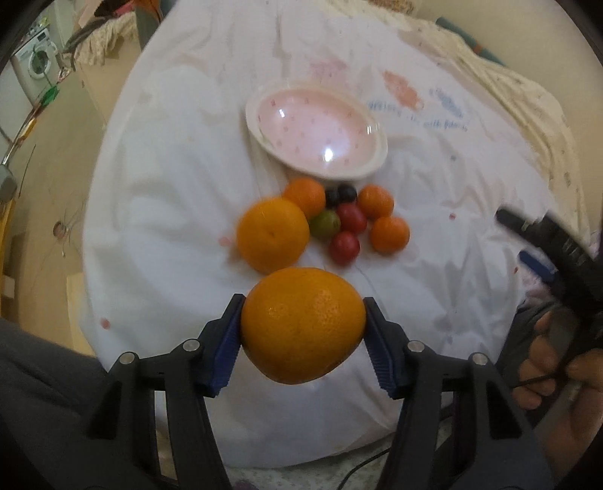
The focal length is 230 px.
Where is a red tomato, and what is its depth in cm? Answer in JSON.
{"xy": [352, 218], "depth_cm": 23.9}
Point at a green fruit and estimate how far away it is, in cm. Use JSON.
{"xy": [325, 225], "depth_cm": 22.9}
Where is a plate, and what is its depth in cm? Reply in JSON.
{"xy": [321, 131], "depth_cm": 30.9}
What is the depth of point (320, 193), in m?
0.229
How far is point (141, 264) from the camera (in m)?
0.170
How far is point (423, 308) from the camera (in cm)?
21.3
